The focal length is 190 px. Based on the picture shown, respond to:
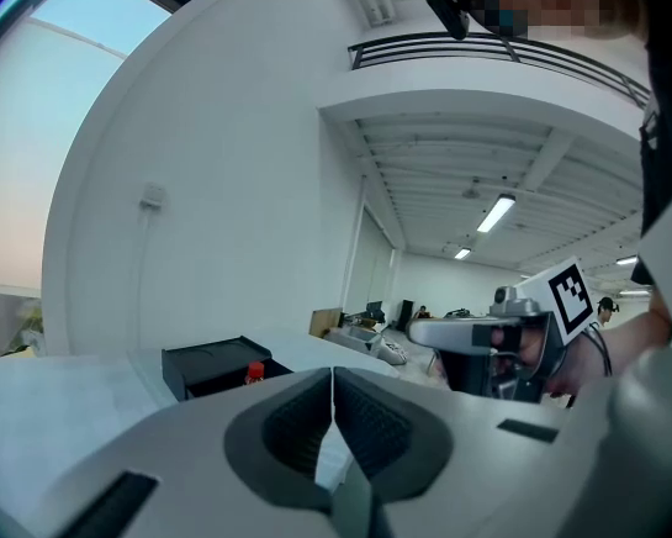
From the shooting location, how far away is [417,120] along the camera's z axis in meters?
1.400

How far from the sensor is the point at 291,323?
1.401m

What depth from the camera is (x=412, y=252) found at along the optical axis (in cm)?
534.9

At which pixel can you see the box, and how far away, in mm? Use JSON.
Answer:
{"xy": [212, 364], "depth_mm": 342}

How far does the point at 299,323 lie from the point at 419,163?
7.446 feet

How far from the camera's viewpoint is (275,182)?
1.048 m

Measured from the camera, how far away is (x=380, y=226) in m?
3.720

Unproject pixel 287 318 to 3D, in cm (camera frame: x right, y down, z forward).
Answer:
(-36.3, 37.7, 135.0)

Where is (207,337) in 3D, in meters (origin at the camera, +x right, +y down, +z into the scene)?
(-0.639, 0.337, 0.782)

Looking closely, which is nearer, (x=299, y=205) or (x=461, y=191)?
(x=299, y=205)

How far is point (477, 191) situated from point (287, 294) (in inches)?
86.81

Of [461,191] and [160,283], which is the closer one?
[160,283]

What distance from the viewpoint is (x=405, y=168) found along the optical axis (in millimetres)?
2212

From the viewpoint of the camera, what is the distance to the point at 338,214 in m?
1.829

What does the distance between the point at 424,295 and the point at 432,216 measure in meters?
2.504

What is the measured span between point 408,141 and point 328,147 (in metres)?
0.910

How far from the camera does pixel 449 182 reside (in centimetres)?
217.0

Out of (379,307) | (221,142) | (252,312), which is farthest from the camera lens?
(379,307)

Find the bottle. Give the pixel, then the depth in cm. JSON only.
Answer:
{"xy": [255, 372], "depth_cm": 32.1}
